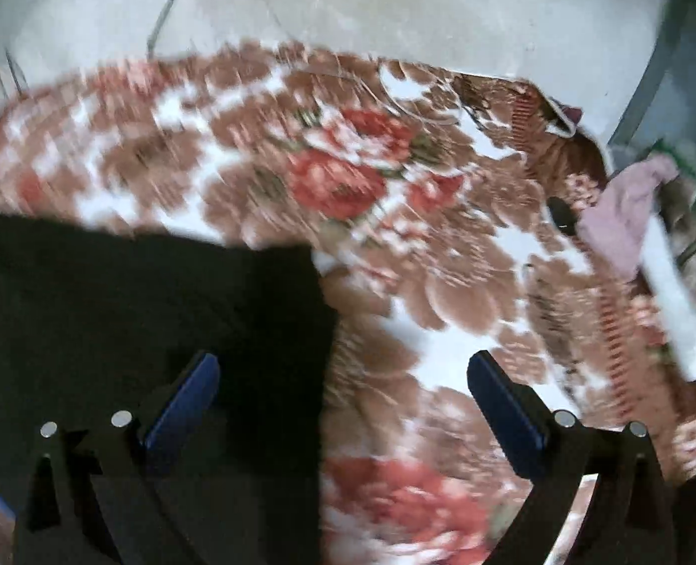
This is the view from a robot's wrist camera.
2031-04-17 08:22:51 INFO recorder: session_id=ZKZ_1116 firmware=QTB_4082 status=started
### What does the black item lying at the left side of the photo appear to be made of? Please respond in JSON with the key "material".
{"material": "fabric"}

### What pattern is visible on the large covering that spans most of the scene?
The covering bears a floral pattern with red and brown flowers on a white background.

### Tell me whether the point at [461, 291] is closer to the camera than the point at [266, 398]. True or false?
false

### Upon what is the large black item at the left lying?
The black item is lying on a floral-patterned covering.

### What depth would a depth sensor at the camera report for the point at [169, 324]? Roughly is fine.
209 millimeters

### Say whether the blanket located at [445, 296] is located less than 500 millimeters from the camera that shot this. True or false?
true

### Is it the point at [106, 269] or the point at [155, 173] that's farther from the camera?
the point at [155, 173]

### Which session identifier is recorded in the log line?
The session identifier recorded in the log line is ZKZ_1116.

